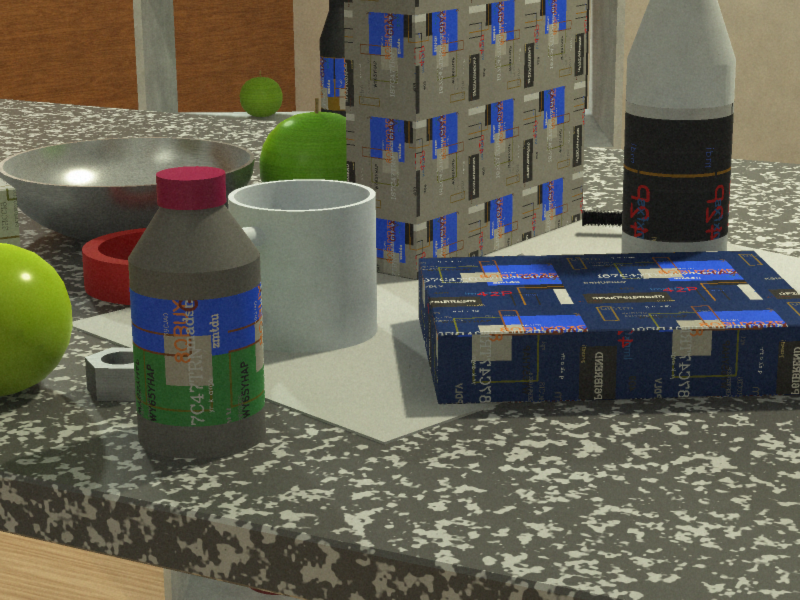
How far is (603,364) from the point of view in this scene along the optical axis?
30.60 inches

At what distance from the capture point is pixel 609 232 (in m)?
1.103

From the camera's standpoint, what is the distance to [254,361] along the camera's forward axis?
2.372 feet

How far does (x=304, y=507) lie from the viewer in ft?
2.186

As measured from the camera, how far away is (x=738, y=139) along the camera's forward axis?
4.069 m

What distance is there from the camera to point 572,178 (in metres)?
1.118

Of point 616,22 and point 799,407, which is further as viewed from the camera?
point 616,22

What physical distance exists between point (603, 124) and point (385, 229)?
1429mm

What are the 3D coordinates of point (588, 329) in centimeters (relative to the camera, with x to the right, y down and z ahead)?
(8.9, 1.4, 77.3)

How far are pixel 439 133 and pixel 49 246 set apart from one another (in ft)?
0.925

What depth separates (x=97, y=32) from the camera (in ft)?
15.243

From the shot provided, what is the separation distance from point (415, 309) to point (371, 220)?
0.085 meters

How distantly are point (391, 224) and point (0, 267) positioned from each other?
288 millimetres

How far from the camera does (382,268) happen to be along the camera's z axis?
39.55 inches

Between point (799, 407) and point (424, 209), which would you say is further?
point (424, 209)

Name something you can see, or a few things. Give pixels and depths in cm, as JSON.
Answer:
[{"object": "bowl", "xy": [111, 168], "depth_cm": 118.5}, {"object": "bottle", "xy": [197, 323], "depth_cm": 70.1}]

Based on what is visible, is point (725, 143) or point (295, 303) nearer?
point (295, 303)

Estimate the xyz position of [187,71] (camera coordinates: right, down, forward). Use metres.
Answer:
(-0.635, -0.682, 4.898)
